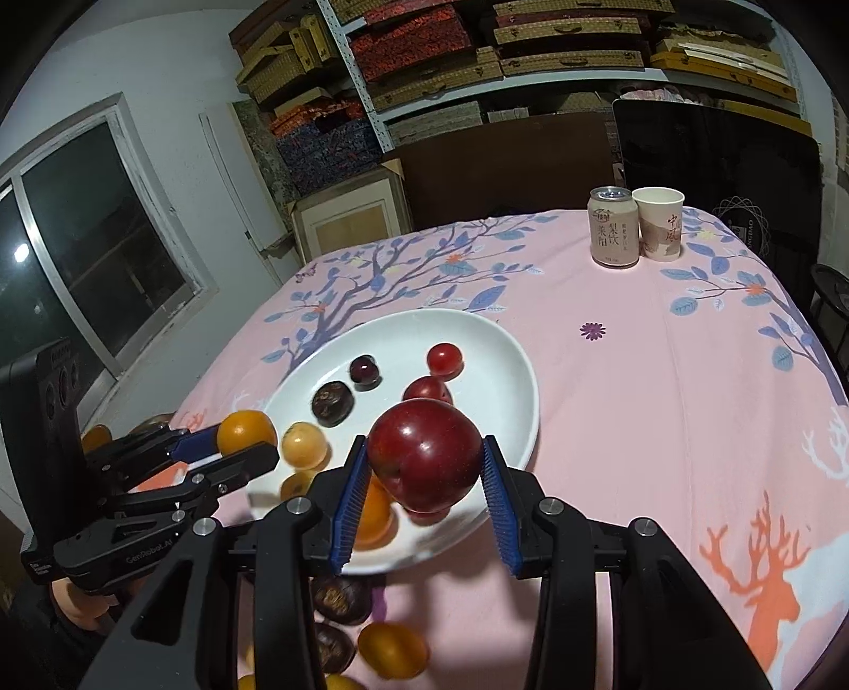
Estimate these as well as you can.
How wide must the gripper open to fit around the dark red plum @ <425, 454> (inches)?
1.5in
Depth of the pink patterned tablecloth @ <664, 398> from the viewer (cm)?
20.5cm
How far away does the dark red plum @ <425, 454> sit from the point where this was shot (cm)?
9.9cm
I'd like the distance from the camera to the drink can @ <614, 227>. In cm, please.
31.0cm
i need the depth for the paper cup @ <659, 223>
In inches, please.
11.4in
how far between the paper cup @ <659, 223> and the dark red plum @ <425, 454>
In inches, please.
15.3in
